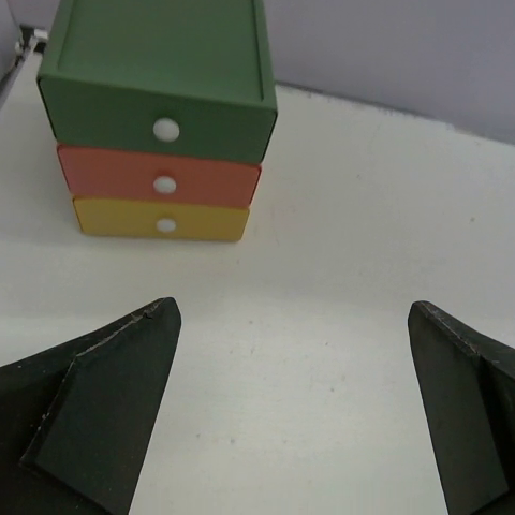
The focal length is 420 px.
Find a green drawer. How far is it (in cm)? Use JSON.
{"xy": [178, 67], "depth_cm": 35.7}
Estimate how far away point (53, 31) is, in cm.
33.4
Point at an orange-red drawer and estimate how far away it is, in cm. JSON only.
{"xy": [97, 172], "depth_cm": 40.0}
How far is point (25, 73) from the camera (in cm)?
59.1
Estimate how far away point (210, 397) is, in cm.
44.2
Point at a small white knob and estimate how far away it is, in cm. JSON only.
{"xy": [166, 129], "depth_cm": 35.5}
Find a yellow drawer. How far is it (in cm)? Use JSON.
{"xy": [104, 217], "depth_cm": 45.9}
